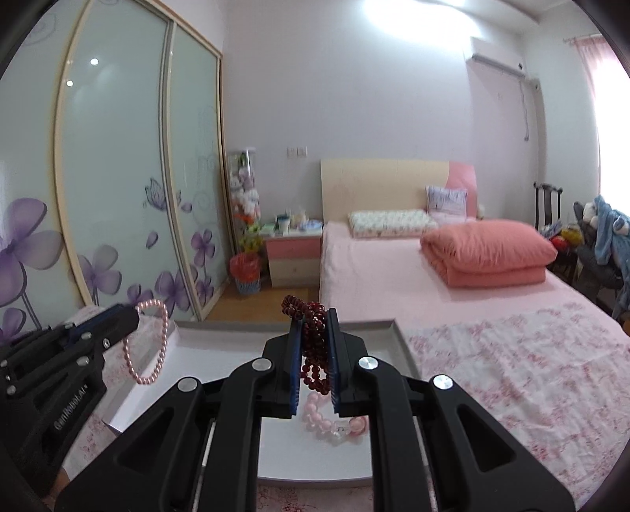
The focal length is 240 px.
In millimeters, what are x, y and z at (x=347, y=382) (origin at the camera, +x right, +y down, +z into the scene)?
(10, 40, 69)

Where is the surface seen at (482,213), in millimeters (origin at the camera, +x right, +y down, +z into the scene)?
(1633, -413, 1928)

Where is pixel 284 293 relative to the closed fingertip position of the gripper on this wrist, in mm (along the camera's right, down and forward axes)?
(-246, 268, 1806)

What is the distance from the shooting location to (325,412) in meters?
0.211

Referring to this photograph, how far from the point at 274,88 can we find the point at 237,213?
1.197m

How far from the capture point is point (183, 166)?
139.4 cm

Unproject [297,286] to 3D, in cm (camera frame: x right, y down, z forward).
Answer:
(-14.0, 25.7, 199.8)

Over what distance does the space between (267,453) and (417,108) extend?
2.422m

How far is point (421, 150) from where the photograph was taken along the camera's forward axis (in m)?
1.908

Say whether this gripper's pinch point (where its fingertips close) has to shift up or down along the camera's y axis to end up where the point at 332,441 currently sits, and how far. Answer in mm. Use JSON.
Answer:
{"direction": "down", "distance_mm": 136}

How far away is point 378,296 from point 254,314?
1004 mm

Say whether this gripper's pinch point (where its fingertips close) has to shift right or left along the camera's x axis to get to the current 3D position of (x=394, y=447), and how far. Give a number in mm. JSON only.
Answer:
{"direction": "right", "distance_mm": 17}

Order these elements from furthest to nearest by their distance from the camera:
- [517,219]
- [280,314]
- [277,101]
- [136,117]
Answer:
[517,219]
[277,101]
[280,314]
[136,117]

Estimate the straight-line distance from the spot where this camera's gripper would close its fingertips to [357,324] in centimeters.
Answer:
19.8

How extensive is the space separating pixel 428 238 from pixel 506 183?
1664 mm

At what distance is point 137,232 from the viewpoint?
102.2cm

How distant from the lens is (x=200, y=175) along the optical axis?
5.407 ft

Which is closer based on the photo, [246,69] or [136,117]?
[136,117]

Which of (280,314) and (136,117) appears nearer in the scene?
(136,117)

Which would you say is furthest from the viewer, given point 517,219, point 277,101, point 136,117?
point 517,219

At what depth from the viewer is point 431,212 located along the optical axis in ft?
6.160

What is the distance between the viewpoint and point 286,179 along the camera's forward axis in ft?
6.811

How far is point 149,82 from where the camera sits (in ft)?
2.922

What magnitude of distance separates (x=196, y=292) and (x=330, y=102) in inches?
74.06

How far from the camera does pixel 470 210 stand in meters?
1.905

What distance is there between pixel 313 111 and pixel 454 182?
4.651 ft

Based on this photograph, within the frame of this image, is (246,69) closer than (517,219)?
Yes
